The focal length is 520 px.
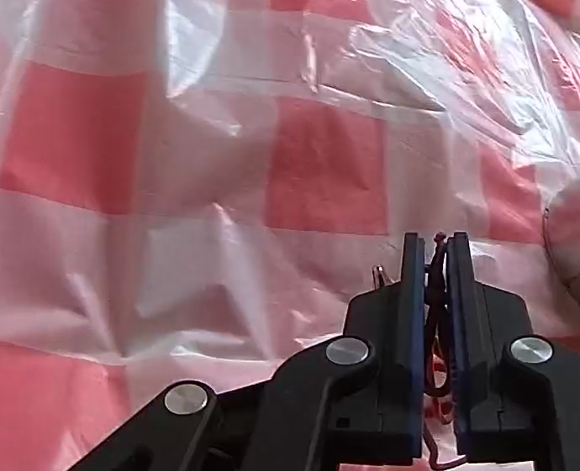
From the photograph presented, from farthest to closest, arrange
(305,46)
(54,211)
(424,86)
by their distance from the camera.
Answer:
(424,86) > (305,46) > (54,211)

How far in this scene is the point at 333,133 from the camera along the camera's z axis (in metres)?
0.219

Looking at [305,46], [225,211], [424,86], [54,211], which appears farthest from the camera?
[424,86]

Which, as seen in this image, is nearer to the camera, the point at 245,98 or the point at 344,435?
the point at 344,435

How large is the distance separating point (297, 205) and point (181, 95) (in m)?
0.064

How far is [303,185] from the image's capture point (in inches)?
8.37

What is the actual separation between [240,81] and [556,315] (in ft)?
0.608

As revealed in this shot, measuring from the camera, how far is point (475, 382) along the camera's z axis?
7.7cm

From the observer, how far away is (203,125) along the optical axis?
19.5cm

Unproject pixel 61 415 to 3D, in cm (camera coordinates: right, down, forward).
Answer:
(-7.7, 6.1, 15.2)

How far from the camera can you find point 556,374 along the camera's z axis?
71mm

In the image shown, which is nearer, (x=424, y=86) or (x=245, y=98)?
(x=245, y=98)

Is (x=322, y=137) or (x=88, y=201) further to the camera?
(x=322, y=137)

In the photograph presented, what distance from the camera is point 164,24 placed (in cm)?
19.9

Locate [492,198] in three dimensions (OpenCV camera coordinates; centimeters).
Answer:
(10.0, -1.7, 24.5)

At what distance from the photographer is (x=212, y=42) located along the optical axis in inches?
8.29

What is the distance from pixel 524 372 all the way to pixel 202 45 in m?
0.183

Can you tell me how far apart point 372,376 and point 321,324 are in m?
0.123

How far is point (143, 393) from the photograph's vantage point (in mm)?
170

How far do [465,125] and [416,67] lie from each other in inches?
1.57

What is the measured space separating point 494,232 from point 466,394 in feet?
0.591

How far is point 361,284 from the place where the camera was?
215mm

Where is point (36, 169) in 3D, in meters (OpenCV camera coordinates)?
(-0.096, -0.019, 0.177)
